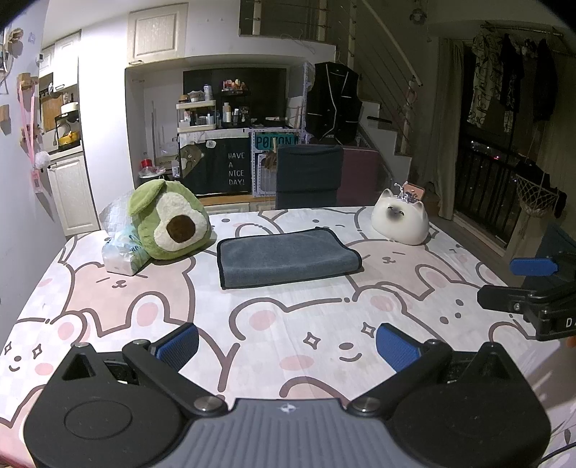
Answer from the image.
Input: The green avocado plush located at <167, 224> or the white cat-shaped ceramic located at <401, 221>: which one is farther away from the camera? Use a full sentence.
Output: Measured from the camera, the farther of the green avocado plush located at <167, 224> and the white cat-shaped ceramic located at <401, 221> is the white cat-shaped ceramic.
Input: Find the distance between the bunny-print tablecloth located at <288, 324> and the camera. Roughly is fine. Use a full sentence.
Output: The depth at the bunny-print tablecloth located at <288, 324> is 446 millimeters.
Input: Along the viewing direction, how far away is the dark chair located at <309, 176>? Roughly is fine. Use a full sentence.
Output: Measured from the camera, the dark chair located at <309, 176> is 1420 millimeters away.
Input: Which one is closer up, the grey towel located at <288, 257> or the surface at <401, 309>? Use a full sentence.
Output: Looking at the grey towel located at <288, 257> and the surface at <401, 309>, what sits nearer the lens is the surface at <401, 309>.
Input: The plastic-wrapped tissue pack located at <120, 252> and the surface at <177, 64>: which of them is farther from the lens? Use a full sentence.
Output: Of the plastic-wrapped tissue pack located at <120, 252> and the surface at <177, 64>, the one with the larger depth is the surface at <177, 64>.
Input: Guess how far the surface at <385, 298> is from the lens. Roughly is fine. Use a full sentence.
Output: The estimated depth of the surface at <385, 298> from the camera is 507 millimeters.
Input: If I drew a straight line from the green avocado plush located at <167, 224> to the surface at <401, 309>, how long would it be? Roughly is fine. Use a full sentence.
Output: Between the green avocado plush located at <167, 224> and the surface at <401, 309>, the distance is 519 millimeters.
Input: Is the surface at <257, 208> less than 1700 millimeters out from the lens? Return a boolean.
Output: False
